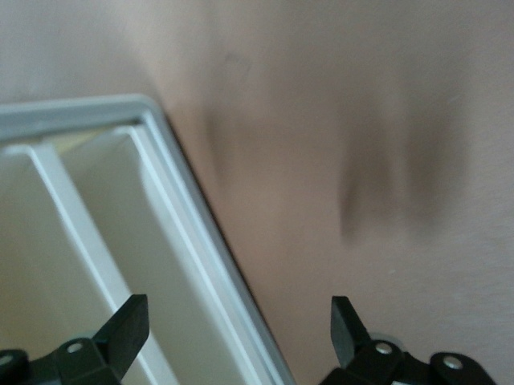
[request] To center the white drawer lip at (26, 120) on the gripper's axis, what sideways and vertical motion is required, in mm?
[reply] Left: 113 mm, up: 102 mm
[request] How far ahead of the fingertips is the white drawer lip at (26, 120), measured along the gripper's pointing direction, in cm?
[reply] 0.7 cm
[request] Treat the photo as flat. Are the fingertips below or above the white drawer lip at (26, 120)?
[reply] Below
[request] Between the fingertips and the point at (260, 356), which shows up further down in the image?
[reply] The point at (260, 356)
